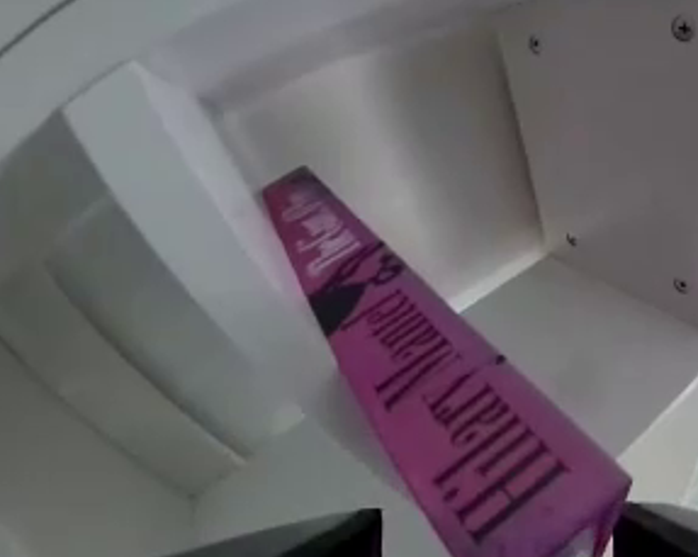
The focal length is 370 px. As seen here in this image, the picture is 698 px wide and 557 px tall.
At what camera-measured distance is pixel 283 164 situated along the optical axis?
0.981 ft

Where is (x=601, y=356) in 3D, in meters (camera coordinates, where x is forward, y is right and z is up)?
(0.229, 0.189, -0.058)

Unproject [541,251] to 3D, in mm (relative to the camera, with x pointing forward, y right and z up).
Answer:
(371, 208, 35)

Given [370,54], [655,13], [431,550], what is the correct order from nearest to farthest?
1. [655,13]
2. [431,550]
3. [370,54]

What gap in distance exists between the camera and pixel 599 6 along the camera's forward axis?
0.165 m

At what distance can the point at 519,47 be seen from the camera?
0.834 ft

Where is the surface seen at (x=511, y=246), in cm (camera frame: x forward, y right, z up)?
(36.4, 16.8, 3.8)

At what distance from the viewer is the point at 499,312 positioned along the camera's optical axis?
0.333 m

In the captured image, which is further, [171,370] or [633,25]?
[171,370]

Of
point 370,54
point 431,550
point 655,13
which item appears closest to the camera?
point 655,13

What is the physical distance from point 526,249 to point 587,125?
168 mm

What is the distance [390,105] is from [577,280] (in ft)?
0.775

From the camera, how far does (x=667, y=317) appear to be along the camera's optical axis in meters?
0.218

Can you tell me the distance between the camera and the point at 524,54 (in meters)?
0.254

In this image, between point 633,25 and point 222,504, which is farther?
point 222,504

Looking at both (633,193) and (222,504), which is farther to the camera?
(222,504)

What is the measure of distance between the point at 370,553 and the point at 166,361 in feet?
0.967

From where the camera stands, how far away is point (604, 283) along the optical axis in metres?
0.286

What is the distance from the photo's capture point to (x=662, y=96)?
154mm

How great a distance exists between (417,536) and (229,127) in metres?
0.311

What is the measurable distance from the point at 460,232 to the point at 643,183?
178 mm

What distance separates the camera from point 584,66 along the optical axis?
202mm

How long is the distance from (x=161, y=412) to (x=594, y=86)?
0.440 meters
